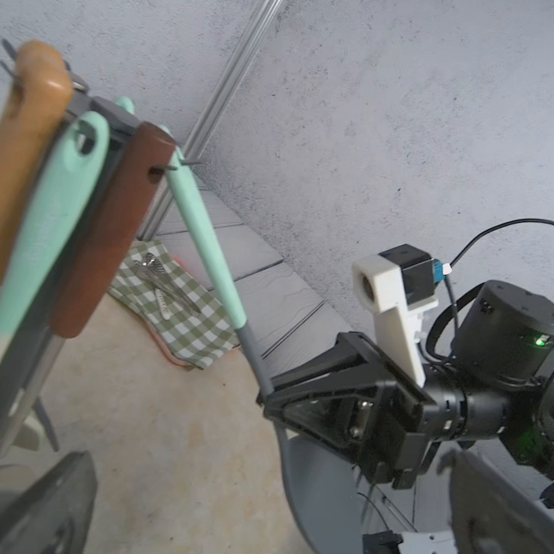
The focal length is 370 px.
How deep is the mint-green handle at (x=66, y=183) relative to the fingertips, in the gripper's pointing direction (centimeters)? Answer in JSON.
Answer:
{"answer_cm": 8.8}
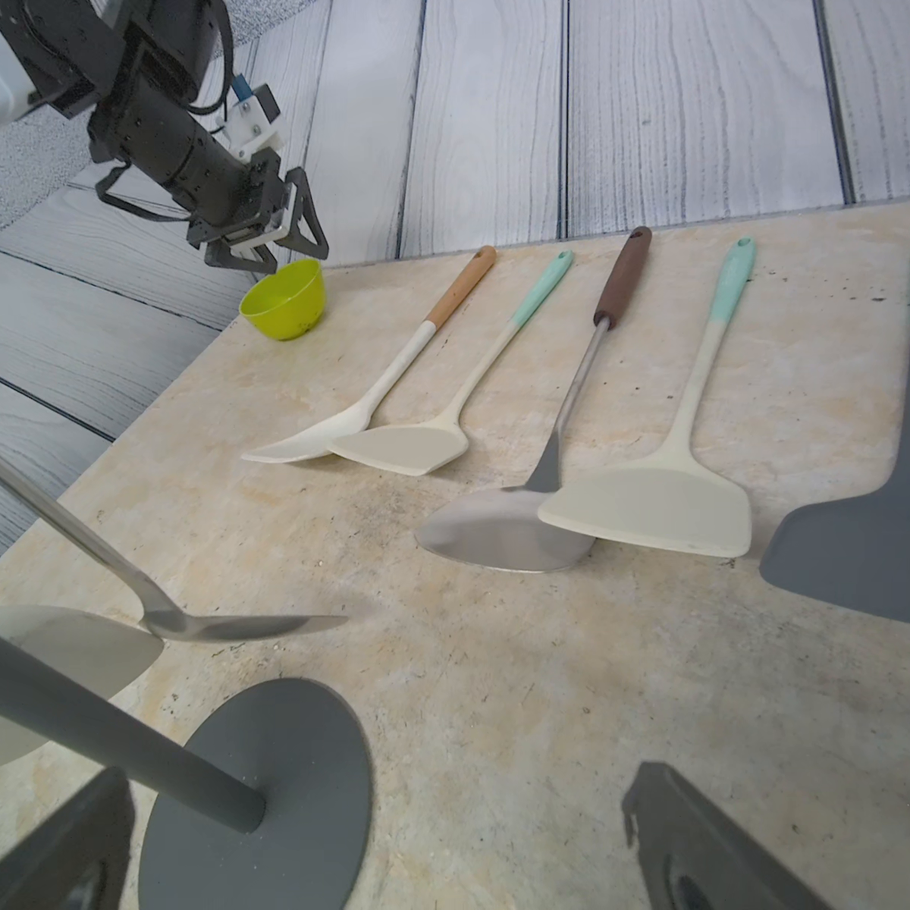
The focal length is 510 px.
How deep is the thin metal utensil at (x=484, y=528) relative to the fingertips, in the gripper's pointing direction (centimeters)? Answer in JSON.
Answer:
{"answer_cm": 19.0}
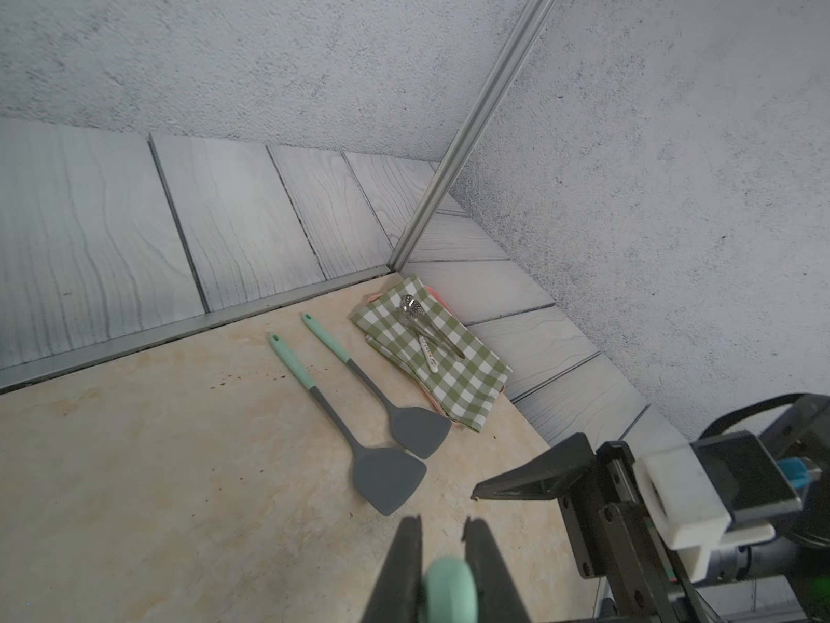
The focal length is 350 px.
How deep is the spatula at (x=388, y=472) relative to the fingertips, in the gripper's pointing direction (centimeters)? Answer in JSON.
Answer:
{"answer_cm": 29.4}
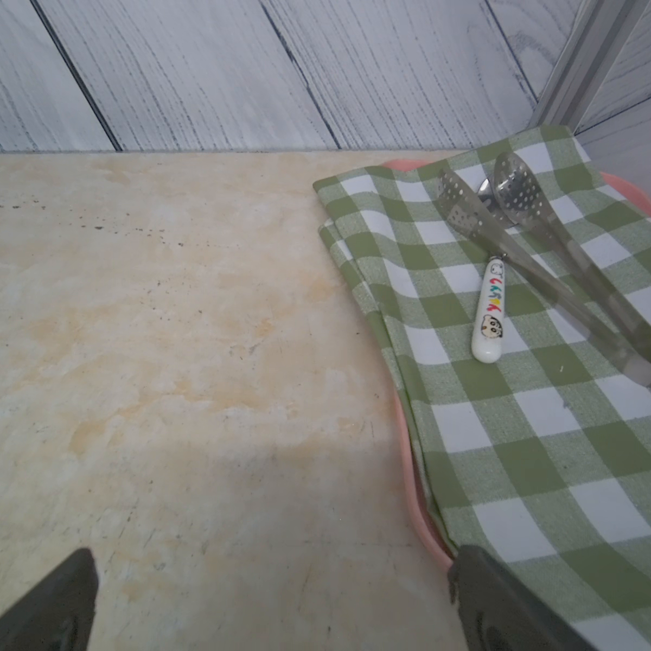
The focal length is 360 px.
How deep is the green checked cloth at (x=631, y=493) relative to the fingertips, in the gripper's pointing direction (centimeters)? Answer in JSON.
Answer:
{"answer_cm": 5.4}
